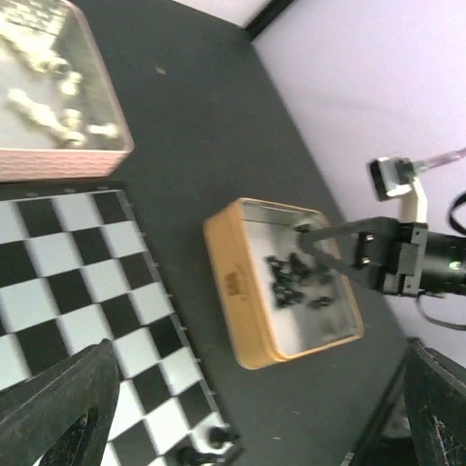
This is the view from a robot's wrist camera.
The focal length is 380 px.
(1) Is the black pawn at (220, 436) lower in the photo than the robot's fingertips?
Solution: Yes.
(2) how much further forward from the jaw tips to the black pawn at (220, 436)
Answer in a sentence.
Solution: The remaining forward travel before the fingers are even with the black pawn at (220, 436) is 0.148 metres.
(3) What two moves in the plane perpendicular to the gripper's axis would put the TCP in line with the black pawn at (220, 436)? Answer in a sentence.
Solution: Aligning the claw with the black pawn at (220, 436) in the end effector's frame takes 0.036 metres to the left and 0.227 metres down.
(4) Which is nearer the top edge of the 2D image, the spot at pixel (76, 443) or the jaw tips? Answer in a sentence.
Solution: The jaw tips are closer to the top edge than the spot at pixel (76, 443).
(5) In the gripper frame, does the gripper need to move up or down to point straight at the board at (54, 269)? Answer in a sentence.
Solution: In the gripper's frame, pointing straight at the board at (54, 269) requires the gripper to move down.
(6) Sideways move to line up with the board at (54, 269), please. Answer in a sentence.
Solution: The arm's lateral step to align the jaws with the board at (54, 269) is 0.159 metres to the left.
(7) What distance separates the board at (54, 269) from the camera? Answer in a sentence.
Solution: The board at (54, 269) sits 0.288 metres from the camera.
